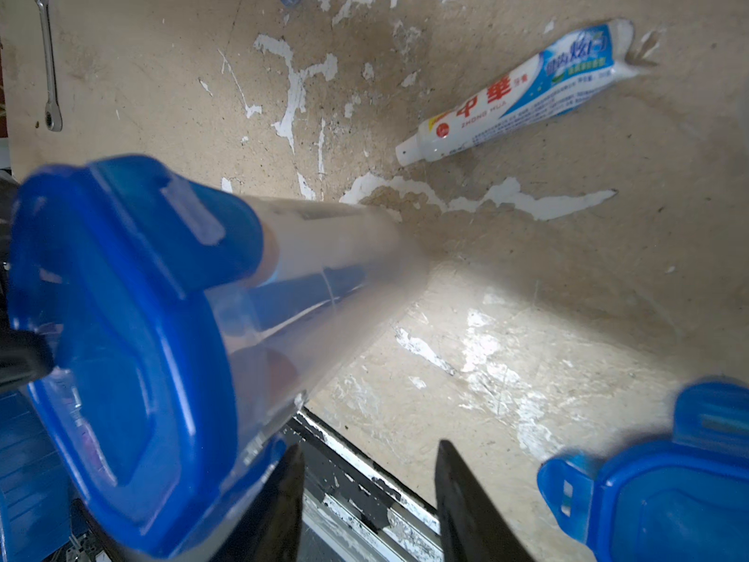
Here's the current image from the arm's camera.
Is the blue lid at (x=701, y=496) at a distance of less than 10 centimeters from the tips of the gripper fingers? Answer yes or no.

No

Need to align with the toothpaste tube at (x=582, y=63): what's my horizontal and vertical correction in cm?

8.3 centimeters to the right, then 10.3 centimeters up

What forward advance puts the fingertips level with the toothpaste tube in cm?

8.4 centimeters

